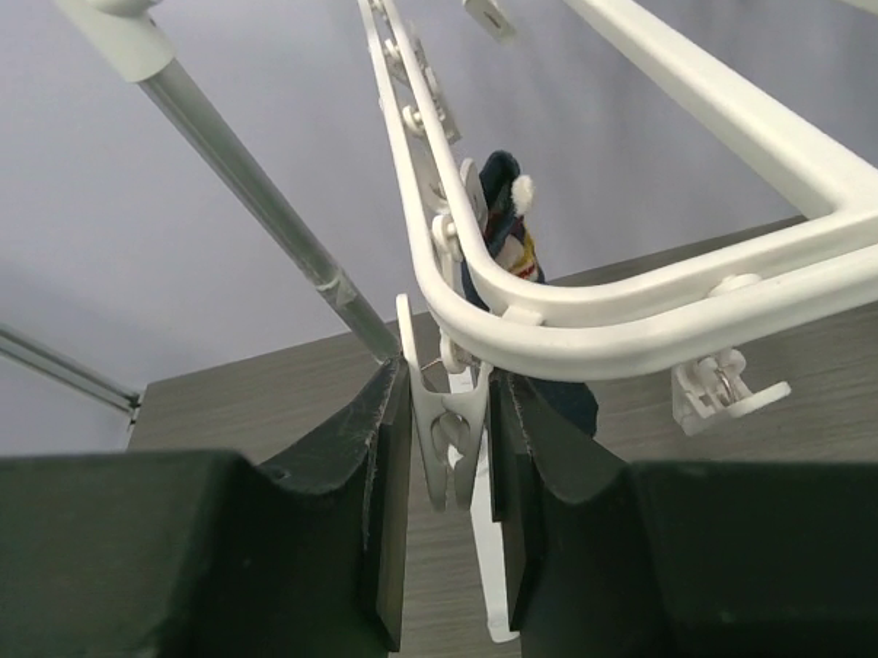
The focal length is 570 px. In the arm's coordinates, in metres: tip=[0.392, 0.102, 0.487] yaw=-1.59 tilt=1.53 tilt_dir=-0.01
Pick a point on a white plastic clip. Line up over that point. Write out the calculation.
White plastic clip: at (447, 418)
Where the gripper would land: (668, 633)
Gap right in the picture: about -0.001 m
Gap up in the picture: about -0.014 m, after correcting for the viewing angle (in raw pixels, the point is above the landing spot)
Picture right, in the arm's axes = (cos(yaw), sin(yaw)) = (cos(-1.59), sin(-1.59)) = (-0.019, -1.000)
Picture up, in the arm's axes = (-sin(yaw), cos(yaw)) = (1.000, -0.019)
Move = gap right * picture right + gap up * picture up = -0.001 * (-0.019, -1.000) + (-0.014) * (1.000, -0.019) = (-0.014, 0.001) m
Target = tip + move = (0.392, 0.102) + (-0.014, 0.001) = (0.378, 0.103) m
Length of the move = sqrt((-0.014)^2 + 0.001^2) = 0.014 m
Lined up before moving (within 0.02 m)? 0.014 < 0.02, so yes
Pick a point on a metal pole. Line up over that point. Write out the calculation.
Metal pole: at (172, 90)
Where the gripper would land: (668, 633)
Gap right in the picture: about -0.120 m
Gap up in the picture: about 0.149 m
Picture right, in the arm's axes = (cos(yaw), sin(yaw)) = (cos(-1.59), sin(-1.59)) = (-0.019, -1.000)
Picture up, in the arm's axes = (-sin(yaw), cos(yaw)) = (1.000, -0.019)
Move = gap right * picture right + gap up * picture up = -0.120 * (-0.019, -1.000) + 0.149 * (1.000, -0.019) = (0.151, 0.117) m
Target = tip + move = (0.392, 0.102) + (0.151, 0.117) = (0.543, 0.219) m
Length of the move = sqrt(0.151^2 + 0.117^2) = 0.191 m
Lined up before moving (within 0.02 m)? 0.191 >= 0.02, so no
